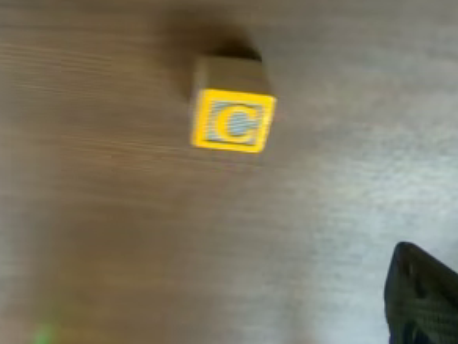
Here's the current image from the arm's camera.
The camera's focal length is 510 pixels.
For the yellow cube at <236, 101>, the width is 0.030 m.
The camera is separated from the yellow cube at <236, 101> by 0.193 m.
